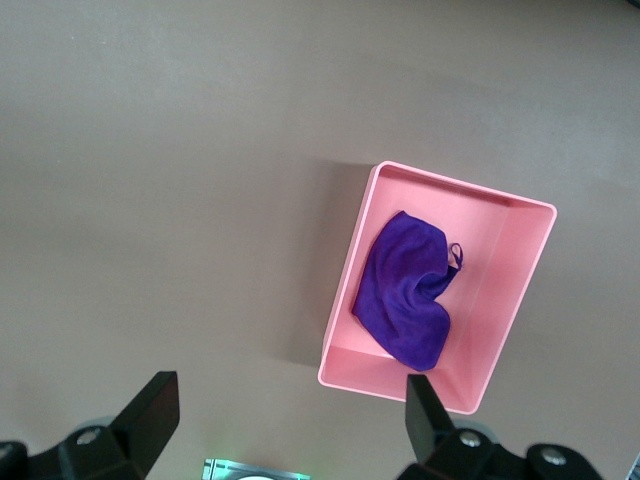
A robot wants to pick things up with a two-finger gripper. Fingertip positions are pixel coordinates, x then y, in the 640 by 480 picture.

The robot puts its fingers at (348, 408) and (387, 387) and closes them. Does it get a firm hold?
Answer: No

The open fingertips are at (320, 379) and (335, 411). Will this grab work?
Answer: No

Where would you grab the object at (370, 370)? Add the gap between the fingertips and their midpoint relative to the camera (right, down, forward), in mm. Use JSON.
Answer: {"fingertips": [[312, 349], [335, 344]], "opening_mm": 35, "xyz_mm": [3, 157, 575]}

